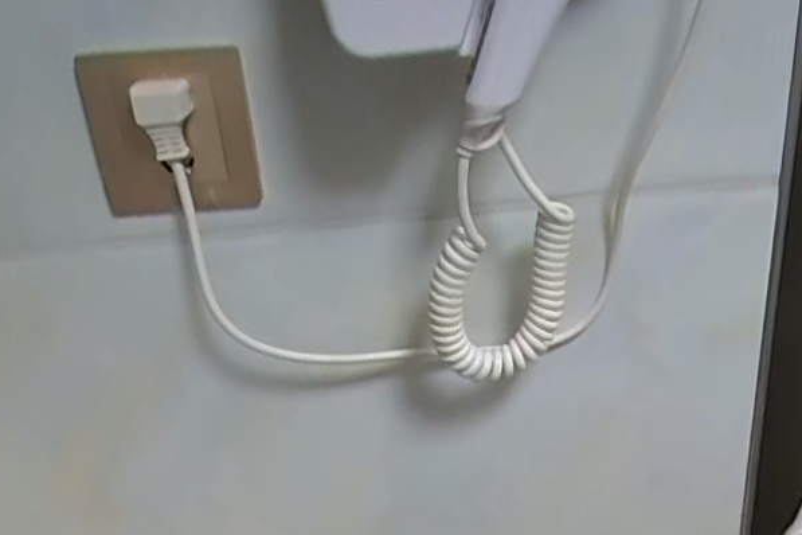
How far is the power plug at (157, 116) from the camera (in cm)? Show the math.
Edges: (162, 78), (162, 162)
True span ≈ 4.5 cm
Span in pixels = 162 − 78 = 84 px
Focal length ≈ 790 px
Distance = focal length × true span / span in pixels = 790 × 4.5 / 84 = 42.3 cm
